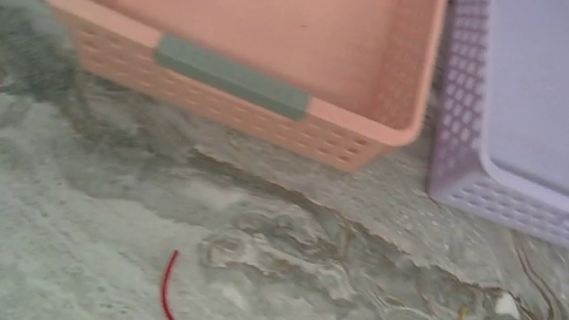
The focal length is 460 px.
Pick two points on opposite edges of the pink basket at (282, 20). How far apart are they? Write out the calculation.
True size: about 21.2 cm
Opposite edges: (72, 35), (438, 35)
Size in the image = 438 - 72 = 366 px
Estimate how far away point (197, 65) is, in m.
0.227
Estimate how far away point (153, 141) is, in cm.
29.1
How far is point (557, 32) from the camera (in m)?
0.475
